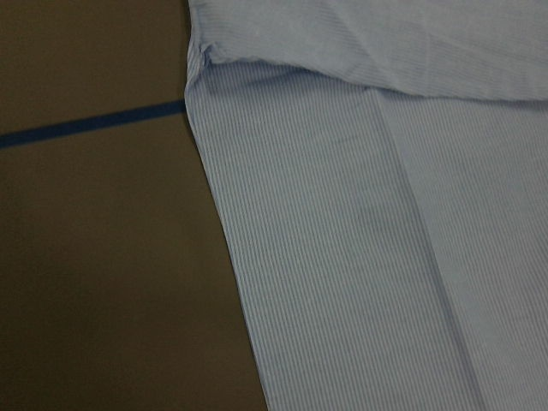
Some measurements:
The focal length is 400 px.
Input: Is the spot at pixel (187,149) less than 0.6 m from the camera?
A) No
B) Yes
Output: B) Yes
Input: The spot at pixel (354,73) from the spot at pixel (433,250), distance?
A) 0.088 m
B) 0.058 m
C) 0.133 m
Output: C) 0.133 m
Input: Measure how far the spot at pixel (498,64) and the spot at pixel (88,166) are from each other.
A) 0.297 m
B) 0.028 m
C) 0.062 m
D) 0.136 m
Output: A) 0.297 m
